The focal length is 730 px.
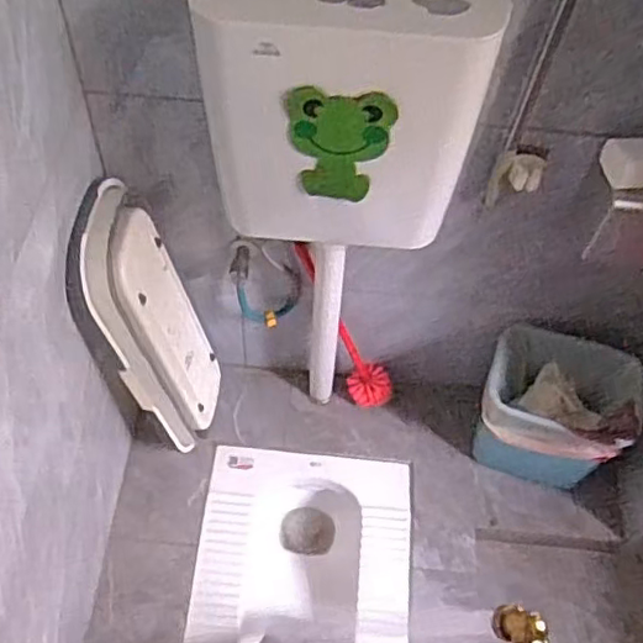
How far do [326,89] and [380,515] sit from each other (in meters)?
0.872

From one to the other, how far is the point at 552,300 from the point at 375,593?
0.637 metres

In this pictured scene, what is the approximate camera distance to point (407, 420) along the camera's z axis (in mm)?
1534

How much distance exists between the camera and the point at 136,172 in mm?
1175

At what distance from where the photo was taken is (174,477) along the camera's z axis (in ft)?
4.720

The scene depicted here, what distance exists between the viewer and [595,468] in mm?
1420

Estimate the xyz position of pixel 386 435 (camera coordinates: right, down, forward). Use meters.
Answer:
(0.139, 0.243, 1.537)

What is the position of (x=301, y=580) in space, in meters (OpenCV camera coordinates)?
(-0.040, 0.522, 1.428)

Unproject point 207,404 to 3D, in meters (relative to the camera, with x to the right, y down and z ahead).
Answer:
(-0.227, 0.166, 1.435)

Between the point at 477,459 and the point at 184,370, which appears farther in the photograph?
the point at 477,459

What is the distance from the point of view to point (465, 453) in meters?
1.506

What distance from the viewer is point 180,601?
1.314m

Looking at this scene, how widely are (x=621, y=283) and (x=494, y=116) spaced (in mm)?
413

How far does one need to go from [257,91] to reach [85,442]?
636 mm

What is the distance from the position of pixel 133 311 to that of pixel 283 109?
1.326 feet

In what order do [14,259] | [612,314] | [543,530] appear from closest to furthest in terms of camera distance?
[14,259] → [612,314] → [543,530]

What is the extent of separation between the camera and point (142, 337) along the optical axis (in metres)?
1.146

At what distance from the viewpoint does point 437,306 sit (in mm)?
1414

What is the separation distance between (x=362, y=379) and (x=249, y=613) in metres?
0.517

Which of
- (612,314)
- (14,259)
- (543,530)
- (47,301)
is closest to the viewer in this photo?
(14,259)

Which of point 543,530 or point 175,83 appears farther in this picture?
point 543,530

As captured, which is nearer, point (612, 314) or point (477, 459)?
point (612, 314)

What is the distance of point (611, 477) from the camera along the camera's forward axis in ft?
4.638
